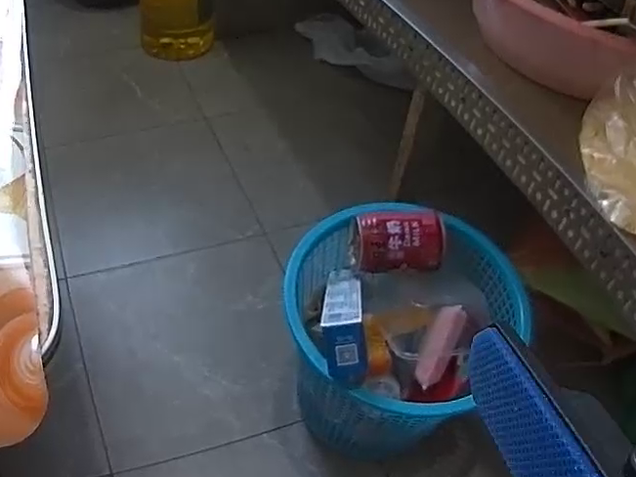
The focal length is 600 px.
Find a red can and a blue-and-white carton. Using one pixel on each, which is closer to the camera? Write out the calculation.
Red can: pixel (399, 240), depth ~ 56.9 cm
Blue-and-white carton: pixel (343, 311), depth ~ 48.4 cm
Comparison: 48.4 < 56.9
Answer: blue-and-white carton
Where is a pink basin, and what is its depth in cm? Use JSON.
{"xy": [548, 37], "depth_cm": 51.1}
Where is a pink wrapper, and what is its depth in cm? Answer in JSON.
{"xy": [441, 345], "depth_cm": 54.2}
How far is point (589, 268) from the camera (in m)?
0.45
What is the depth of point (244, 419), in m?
0.67
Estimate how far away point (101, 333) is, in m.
0.75
